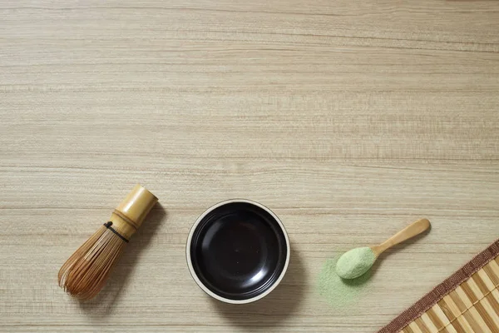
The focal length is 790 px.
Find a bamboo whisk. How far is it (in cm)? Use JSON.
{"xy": [105, 246], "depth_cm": 66.1}
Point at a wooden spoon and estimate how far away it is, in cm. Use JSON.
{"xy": [372, 253], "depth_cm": 67.7}
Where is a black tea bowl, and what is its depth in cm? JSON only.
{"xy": [238, 251], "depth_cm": 67.5}
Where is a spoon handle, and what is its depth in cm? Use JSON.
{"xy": [402, 236], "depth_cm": 68.5}
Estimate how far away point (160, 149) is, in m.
0.692
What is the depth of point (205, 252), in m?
0.673
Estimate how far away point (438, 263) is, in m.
0.691
